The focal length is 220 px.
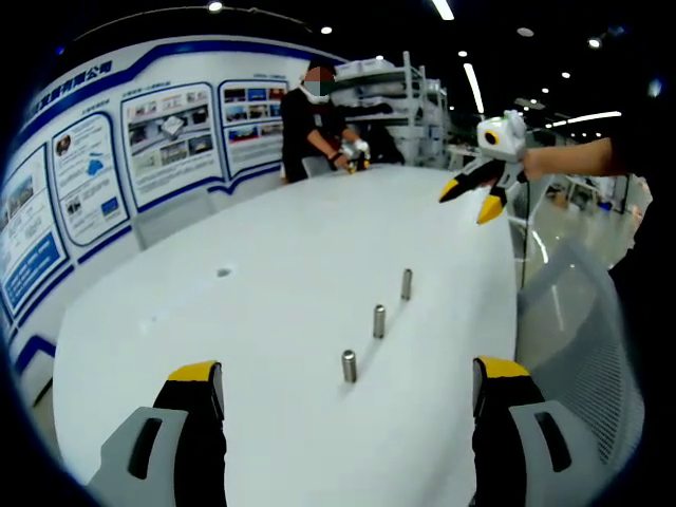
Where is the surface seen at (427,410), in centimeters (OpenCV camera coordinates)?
(9.8, 17.7, 20.5)

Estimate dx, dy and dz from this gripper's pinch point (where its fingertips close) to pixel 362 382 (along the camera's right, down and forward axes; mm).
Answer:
(20, 97, 134)

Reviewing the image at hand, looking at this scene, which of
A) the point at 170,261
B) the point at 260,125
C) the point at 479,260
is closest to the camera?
the point at 479,260

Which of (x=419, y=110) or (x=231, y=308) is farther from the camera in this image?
(x=419, y=110)

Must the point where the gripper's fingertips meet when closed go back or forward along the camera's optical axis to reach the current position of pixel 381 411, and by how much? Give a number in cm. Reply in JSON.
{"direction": "forward", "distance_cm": 9.8}

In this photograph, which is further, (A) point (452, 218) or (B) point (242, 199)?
(B) point (242, 199)

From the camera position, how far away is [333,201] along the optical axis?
2.953ft

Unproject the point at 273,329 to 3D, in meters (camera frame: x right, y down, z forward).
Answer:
(-0.114, 0.113, 0.337)

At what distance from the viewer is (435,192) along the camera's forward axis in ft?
3.124

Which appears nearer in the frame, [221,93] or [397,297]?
[397,297]

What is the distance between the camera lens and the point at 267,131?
215.8 centimetres

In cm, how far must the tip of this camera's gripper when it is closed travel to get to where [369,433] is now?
15.6

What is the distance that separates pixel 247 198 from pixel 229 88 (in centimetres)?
128.6

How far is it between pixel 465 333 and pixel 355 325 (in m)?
0.173

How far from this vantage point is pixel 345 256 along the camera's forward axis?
51.4 centimetres

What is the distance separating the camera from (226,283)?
0.454 m

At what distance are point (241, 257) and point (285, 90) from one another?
103.44 inches

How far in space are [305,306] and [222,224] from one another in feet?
2.106

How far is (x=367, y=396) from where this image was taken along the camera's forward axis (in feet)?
0.764

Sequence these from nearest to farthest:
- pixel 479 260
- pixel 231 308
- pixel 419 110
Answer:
pixel 231 308, pixel 479 260, pixel 419 110

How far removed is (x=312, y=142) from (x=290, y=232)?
98.9 cm

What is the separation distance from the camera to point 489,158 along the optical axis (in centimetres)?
29.6

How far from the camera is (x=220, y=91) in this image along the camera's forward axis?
151.1 cm

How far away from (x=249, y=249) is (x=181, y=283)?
0.217m

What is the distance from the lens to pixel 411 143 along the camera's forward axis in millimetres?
2123

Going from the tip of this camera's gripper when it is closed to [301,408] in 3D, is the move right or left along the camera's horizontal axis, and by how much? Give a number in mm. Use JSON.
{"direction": "left", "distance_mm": 54}

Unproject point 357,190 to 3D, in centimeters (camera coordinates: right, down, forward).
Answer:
(6.5, -32.2, 102.3)
